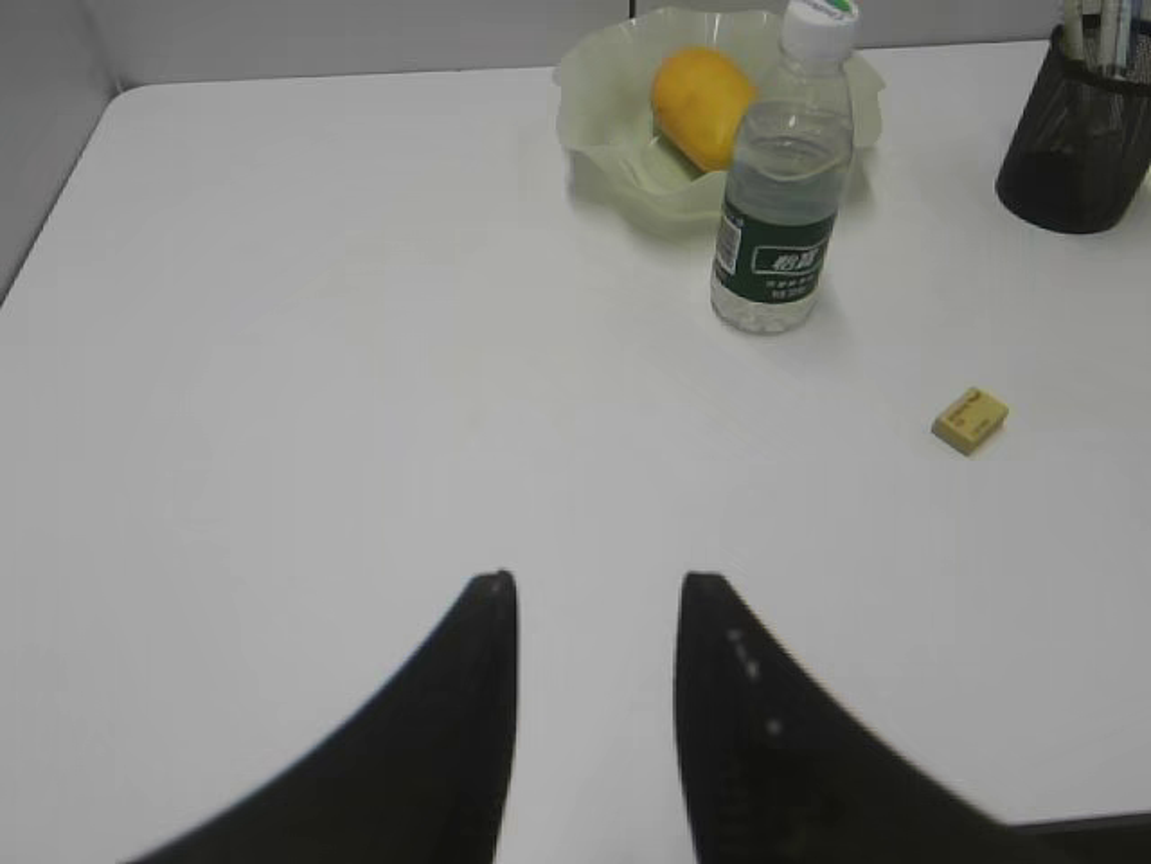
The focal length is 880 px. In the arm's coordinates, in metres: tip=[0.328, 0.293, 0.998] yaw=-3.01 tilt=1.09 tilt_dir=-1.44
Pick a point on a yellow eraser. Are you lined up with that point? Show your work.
Yellow eraser: at (977, 414)
Going straight down, the gripper lands: below the image
Offset right in the image ≈ 0.195 m
Offset up in the image ≈ 0.236 m
Image right, in the arm's axes = (cos(yaw), sin(yaw)) = (cos(-3.01), sin(-3.01)) = (-0.991, -0.131)
Image up, in the arm's axes = (-sin(yaw), cos(yaw)) = (0.131, -0.991)
Move = offset right · image right + offset up · image up = 0.195 · (-0.991, -0.131) + 0.236 · (0.131, -0.991) = (-0.162, -0.259) m
Goal = tip + move = (0.328, 0.293) + (-0.162, -0.259) = (0.166, 0.034) m
Length of the move = √((-0.162)² + (-0.259)²) = 0.305 m
Lined up (within 0.02 m)? 0.305 ≥ 0.02, so no
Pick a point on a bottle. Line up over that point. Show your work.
Bottle: at (797, 134)
Going straight down, the gripper lands: below the image
Offset right in the image ≈ 0.097 m
Offset up in the image ≈ 0.313 m
Image right, in the arm's axes = (cos(yaw), sin(yaw)) = (cos(-3.01), sin(-3.01)) = (-0.991, -0.131)
Image up, in the arm's axes = (-sin(yaw), cos(yaw)) = (0.131, -0.991)
Move = offset right · image right + offset up · image up = 0.097 · (-0.991, -0.131) + 0.313 · (0.131, -0.991) = (-0.055, -0.323) m
Goal = tip + move = (0.328, 0.293) + (-0.055, -0.323) = (0.273, -0.030) m
Length of the move = √((-0.055)² + (-0.323)²) = 0.328 m
Lined up to begin with (within 0.02 m)? 0.328 ≥ 0.02, so no
